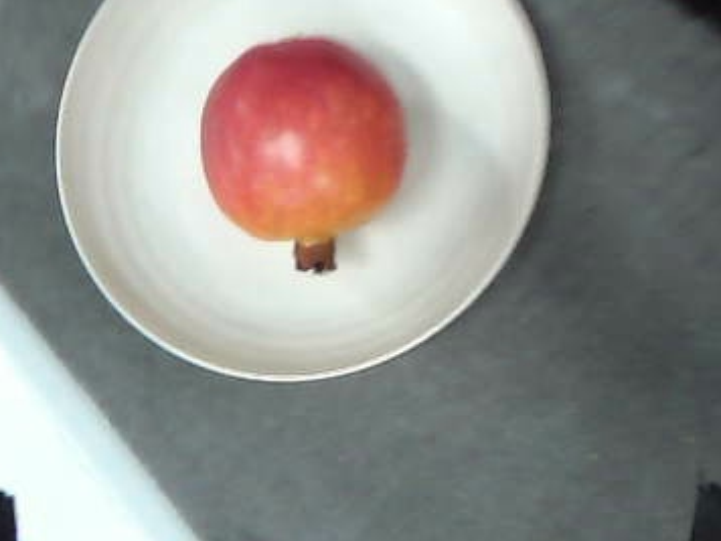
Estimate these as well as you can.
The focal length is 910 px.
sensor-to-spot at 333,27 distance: 16 inches
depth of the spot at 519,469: 14 inches
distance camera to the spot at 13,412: 16 inches
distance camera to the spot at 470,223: 15 inches
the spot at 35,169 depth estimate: 16 inches
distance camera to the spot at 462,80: 15 inches
